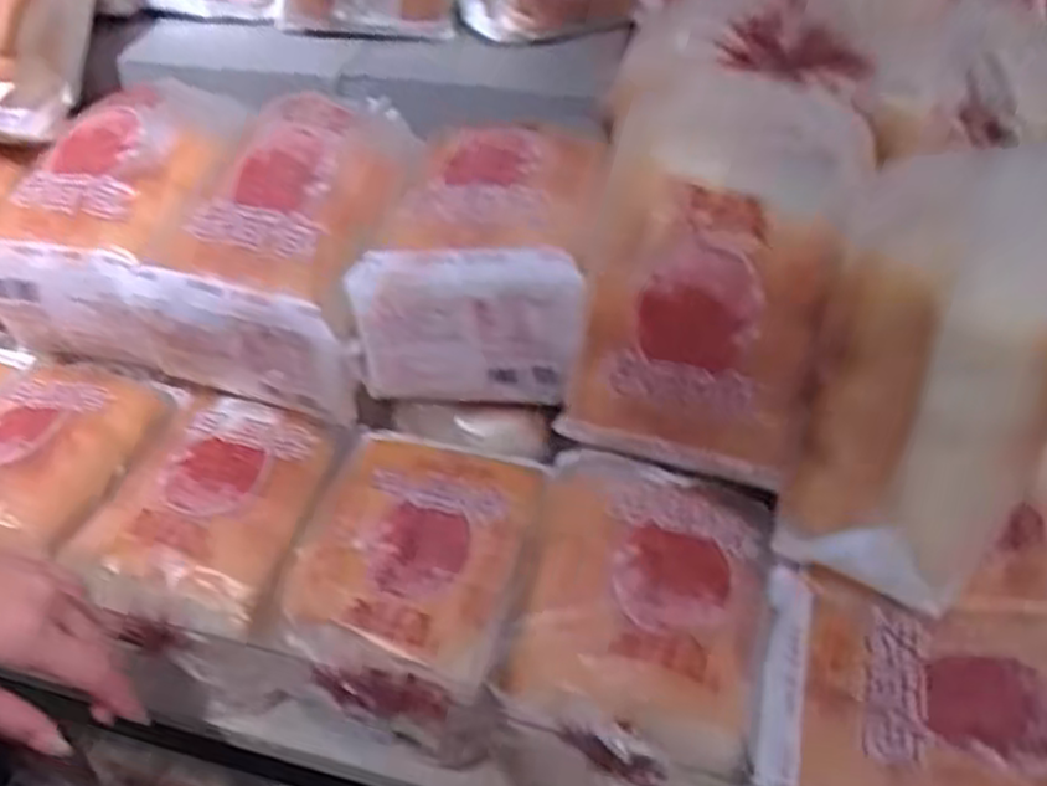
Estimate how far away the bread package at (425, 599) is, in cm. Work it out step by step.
Endpoints: (440, 444), (374, 727)
Actual size: about 18.6 cm
Size in the image = sqrt((440 - 374)^2 + (727 - 444)^2) = 291 px
Focal length: about 900 px
Distance from the camera = focal length * actual size / size in the image = 900 * 18.6 / 291 = 57.5 cm
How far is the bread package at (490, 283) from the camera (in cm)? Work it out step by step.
Endpoints: (474, 127), (474, 403)
Actual size: about 18.5 cm
Size in the image = 403 - 127 = 276 px
Distance from the camera = focal length * actual size / size in the image = 900 * 18.5 / 276 = 60.3 cm
